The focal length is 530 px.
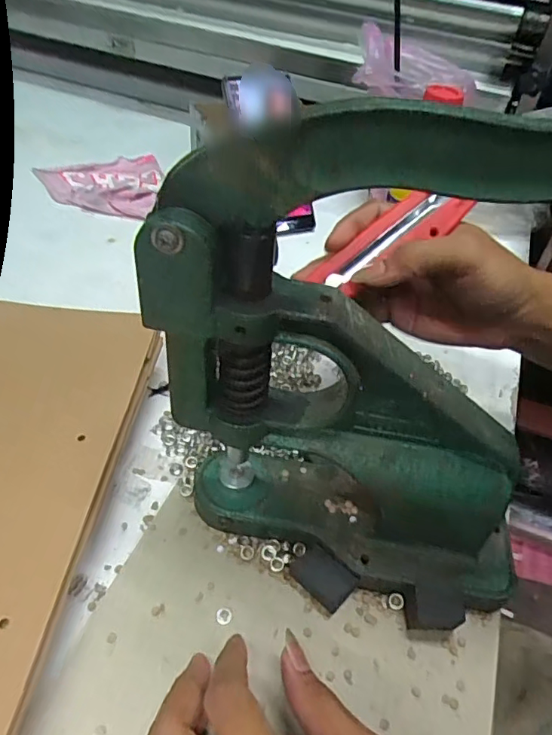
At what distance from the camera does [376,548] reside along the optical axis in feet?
1.005

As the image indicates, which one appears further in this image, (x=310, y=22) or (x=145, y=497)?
(x=310, y=22)

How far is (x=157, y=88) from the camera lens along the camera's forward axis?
807 mm

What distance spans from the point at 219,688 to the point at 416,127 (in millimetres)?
224

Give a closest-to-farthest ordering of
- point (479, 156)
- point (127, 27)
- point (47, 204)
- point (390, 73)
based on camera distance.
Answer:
point (479, 156) → point (390, 73) → point (47, 204) → point (127, 27)

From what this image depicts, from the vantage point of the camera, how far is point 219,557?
315 millimetres

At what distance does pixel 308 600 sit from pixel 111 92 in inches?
33.40

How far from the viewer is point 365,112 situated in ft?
0.565

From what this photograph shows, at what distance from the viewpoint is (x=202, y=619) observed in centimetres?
29.1

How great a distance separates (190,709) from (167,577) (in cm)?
8.4

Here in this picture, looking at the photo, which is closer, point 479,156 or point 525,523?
point 479,156

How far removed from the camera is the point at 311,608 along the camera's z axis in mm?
299

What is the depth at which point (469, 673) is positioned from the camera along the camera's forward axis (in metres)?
0.283

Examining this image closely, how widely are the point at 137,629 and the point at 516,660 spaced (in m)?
0.270

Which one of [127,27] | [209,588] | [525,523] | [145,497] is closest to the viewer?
[209,588]

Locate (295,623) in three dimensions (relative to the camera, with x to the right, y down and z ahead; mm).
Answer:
(11, 141, 293)

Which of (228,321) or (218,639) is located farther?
(218,639)

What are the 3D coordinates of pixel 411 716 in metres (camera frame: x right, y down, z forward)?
(0.067, 0.173, 0.264)

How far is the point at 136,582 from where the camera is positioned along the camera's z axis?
0.300 meters

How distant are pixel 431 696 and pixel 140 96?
867 millimetres

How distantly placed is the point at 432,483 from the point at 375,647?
0.097m

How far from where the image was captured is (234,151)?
18.4 cm

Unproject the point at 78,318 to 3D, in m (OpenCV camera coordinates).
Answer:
(-0.145, -0.036, 0.391)
